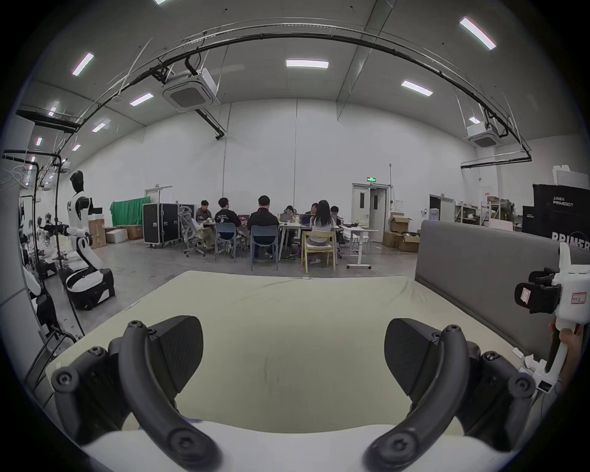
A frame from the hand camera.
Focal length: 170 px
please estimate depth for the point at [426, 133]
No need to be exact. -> 5.4 m
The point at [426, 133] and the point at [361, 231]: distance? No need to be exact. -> 6.9 m
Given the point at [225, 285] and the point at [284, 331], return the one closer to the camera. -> The point at [284, 331]
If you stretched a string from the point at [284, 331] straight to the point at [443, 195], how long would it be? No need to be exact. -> 8.8 m
